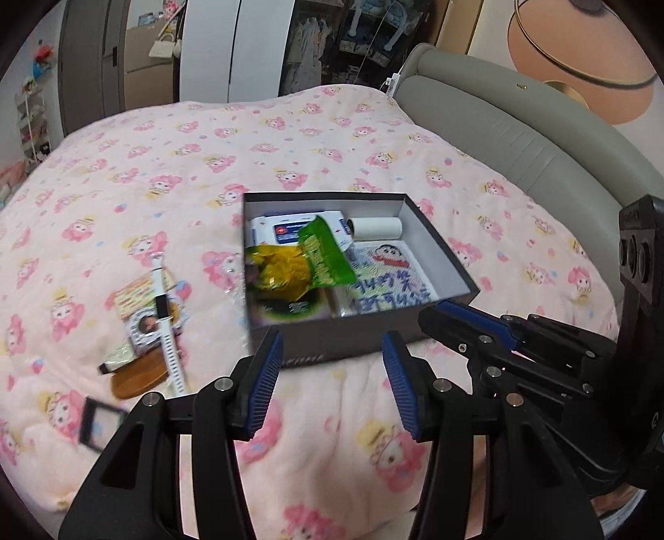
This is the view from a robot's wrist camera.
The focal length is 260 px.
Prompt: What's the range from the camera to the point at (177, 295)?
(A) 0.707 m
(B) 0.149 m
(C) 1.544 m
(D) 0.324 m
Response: D

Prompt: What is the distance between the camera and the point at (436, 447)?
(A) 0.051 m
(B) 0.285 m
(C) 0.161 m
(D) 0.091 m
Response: A

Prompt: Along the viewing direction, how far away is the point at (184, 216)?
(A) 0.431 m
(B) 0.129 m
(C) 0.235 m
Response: A

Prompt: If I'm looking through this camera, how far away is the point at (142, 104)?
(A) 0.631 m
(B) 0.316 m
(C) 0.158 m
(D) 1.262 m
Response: D

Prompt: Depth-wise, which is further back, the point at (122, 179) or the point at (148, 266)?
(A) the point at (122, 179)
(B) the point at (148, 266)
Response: A

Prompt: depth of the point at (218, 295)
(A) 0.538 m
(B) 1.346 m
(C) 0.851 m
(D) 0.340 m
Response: D

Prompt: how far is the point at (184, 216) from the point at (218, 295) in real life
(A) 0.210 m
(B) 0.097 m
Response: A

